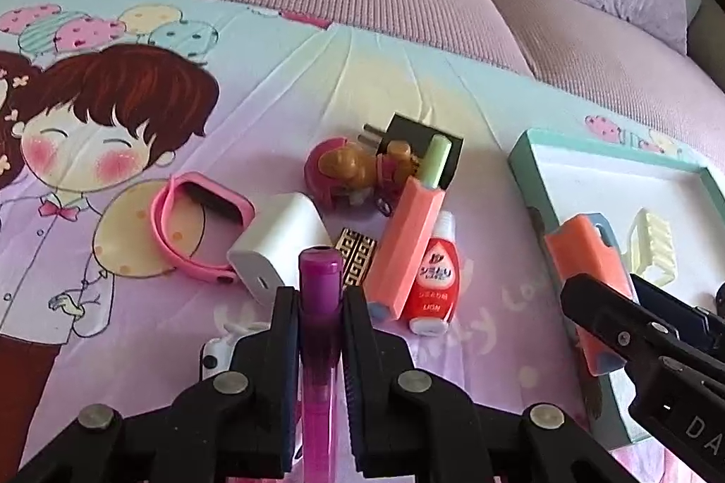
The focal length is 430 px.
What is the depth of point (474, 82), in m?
0.377
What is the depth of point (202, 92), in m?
0.293
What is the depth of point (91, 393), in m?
0.160
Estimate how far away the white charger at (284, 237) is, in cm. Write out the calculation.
Actual span: about 4.8 cm
Opposite edges: (236, 273), (318, 214)
Span in pixels = sqrt((318 - 236)^2 + (273 - 214)^2) = 101 px
Depth = focal length * actual span / span in pixels = 430 * 4.8 / 101 = 20.4 cm
